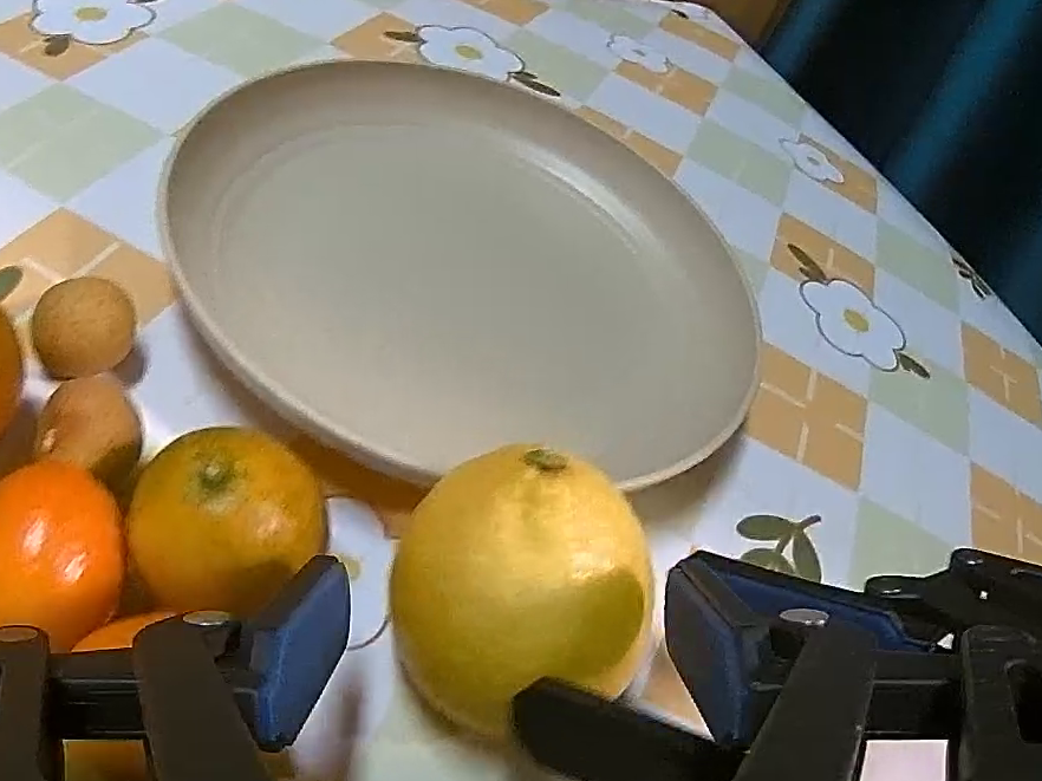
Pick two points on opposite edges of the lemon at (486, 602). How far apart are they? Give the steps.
Physical size ~ 5.3 cm
Edge pixels: (395, 643), (644, 532)
Size in the image = sqrt((644 - 395)**2 + (643 - 532)**2) = 273 px
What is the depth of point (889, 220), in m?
0.456
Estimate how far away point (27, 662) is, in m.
0.089
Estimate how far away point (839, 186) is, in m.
0.460
